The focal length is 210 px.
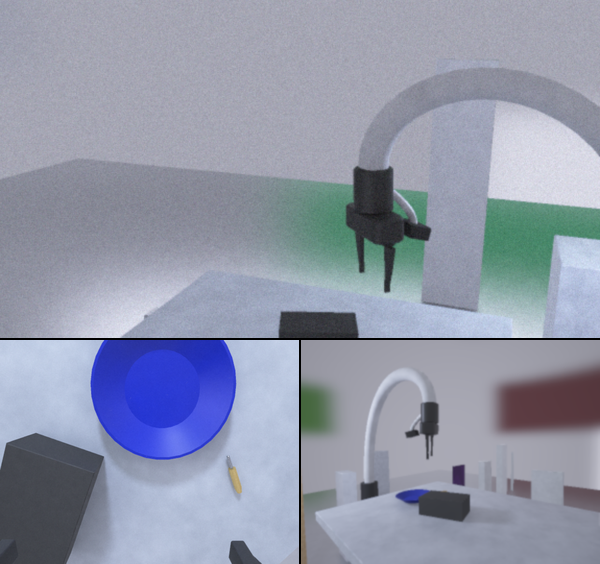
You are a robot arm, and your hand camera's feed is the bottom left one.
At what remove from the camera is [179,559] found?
0.998 feet

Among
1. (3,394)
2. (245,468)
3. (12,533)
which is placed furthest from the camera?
(245,468)

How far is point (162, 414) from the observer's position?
0.248 metres

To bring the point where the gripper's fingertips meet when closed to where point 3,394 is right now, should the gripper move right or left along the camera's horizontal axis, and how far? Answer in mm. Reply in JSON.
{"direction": "left", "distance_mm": 153}

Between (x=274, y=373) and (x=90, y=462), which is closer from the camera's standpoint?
(x=90, y=462)

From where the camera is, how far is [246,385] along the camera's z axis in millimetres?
248

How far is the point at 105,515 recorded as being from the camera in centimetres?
28.1

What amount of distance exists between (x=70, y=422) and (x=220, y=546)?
10.42 inches

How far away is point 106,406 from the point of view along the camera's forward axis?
23.0cm

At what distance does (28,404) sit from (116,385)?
10.3cm

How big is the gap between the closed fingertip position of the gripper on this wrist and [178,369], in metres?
0.202

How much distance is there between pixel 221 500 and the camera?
11.18 inches

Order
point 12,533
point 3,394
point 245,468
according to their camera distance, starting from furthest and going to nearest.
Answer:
point 245,468, point 3,394, point 12,533

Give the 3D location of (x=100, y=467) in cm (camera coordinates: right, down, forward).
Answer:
(-6.1, 2.0, 26.4)

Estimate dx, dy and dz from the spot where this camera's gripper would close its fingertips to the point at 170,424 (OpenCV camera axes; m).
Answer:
(0.036, -0.074, 0.160)

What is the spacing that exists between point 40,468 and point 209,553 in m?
0.252

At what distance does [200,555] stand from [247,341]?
284 millimetres

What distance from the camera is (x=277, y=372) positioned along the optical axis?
246 mm

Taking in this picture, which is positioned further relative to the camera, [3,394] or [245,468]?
[245,468]

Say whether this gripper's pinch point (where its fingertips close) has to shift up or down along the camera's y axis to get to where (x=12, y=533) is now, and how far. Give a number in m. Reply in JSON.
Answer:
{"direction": "down", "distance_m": 0.042}

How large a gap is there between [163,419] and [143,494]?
101 millimetres

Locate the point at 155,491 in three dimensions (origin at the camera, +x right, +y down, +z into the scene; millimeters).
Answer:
(8, 52, 276)

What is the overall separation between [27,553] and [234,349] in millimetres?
316

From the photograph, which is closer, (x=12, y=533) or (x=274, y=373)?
(x=12, y=533)

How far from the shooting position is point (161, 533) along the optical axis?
292 millimetres

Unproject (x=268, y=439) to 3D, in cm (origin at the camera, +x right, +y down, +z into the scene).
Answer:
(15.0, -1.6, 26.6)

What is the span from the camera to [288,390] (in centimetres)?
25.2
